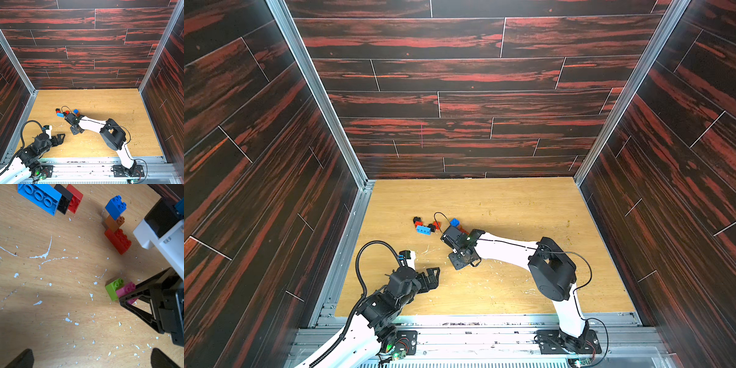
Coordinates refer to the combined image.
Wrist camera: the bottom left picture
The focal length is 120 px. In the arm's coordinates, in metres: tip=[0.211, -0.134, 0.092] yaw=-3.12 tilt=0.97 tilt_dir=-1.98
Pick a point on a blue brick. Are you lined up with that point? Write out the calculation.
Blue brick: at (116, 206)
Spot straight below the gripper: (55, 347)
Error right in the image ~ 0.075 m
Error up in the image ~ 0.233 m
Image right, in the arm's axes = (cos(yaw), sin(yaw)) = (cos(-3.12), sin(-3.12)) = (-1.000, -0.022)
Image up, in the arm's axes = (-sin(yaw), cos(yaw)) = (0.022, -1.000)
Move = error right * image right + error up * image up = 0.075 * (-1.000, -0.022) + 0.233 * (0.022, -1.000) = (-0.070, -0.235) m
Goal = tip + move = (0.211, -0.134) + (-0.070, -0.235) = (0.141, -0.369) m
Length of the move = sqrt((-0.070)**2 + (-0.235)**2) = 0.245 m
Lined up (within 0.02 m)? 0.245 >= 0.02, so no
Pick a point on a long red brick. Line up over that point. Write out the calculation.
Long red brick: at (118, 241)
Spot straight below the gripper: (55, 347)
Error right in the image ~ 0.116 m
Error up in the image ~ 0.202 m
Image right, in the arm's axes = (cos(yaw), sin(yaw)) = (cos(-3.12), sin(-3.12)) = (-1.000, -0.022)
Image up, in the arm's axes = (-sin(yaw), cos(yaw)) = (0.022, -1.000)
Move = error right * image right + error up * image up = 0.116 * (-1.000, -0.022) + 0.202 * (0.022, -1.000) = (-0.112, -0.205) m
Goal = tip + move = (0.211, -0.134) + (-0.112, -0.205) = (0.099, -0.339) m
Length of the move = sqrt((-0.112)**2 + (-0.205)**2) = 0.234 m
Already lined up (within 0.02 m)? 0.234 >= 0.02, so no
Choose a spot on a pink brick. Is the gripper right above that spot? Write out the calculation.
Pink brick: at (127, 288)
Spot straight below the gripper: (55, 347)
Error right in the image ~ 0.099 m
Error up in the image ~ 0.083 m
Image right, in the arm's axes = (cos(yaw), sin(yaw)) = (cos(-3.12), sin(-3.12)) = (-1.000, -0.022)
Image up, in the arm's axes = (-sin(yaw), cos(yaw)) = (0.022, -1.000)
Move = error right * image right + error up * image up = 0.099 * (-1.000, -0.022) + 0.083 * (0.022, -1.000) = (-0.097, -0.085) m
Goal = tip + move = (0.211, -0.134) + (-0.097, -0.085) = (0.114, -0.219) m
Length of the move = sqrt((-0.097)**2 + (-0.085)**2) = 0.129 m
Lined up (within 0.02 m)? 0.129 >= 0.02, so no
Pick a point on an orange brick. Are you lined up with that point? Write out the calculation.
Orange brick: at (114, 222)
Spot straight below the gripper: (55, 347)
Error right in the image ~ 0.090 m
Error up in the image ~ 0.224 m
Image right, in the arm's axes = (cos(yaw), sin(yaw)) = (cos(-3.12), sin(-3.12)) = (-1.000, -0.022)
Image up, in the arm's axes = (-sin(yaw), cos(yaw)) = (0.022, -1.000)
Move = error right * image right + error up * image up = 0.090 * (-1.000, -0.022) + 0.224 * (0.022, -1.000) = (-0.085, -0.226) m
Goal = tip + move = (0.211, -0.134) + (-0.085, -0.226) = (0.126, -0.360) m
Length of the move = sqrt((-0.085)**2 + (-0.226)**2) = 0.241 m
Lined up (within 0.02 m)? 0.241 >= 0.02, so no
